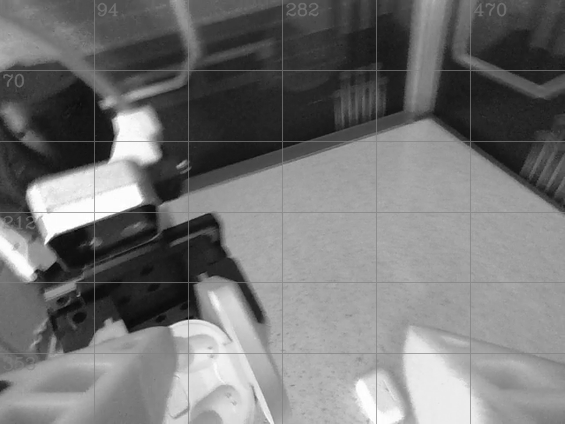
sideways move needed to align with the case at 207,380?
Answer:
left by 3.5 cm
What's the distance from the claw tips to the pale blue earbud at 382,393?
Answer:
about 36.7 cm
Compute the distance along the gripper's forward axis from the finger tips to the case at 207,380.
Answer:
about 3.6 cm
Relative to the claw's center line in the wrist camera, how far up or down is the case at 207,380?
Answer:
down by 6.0 cm
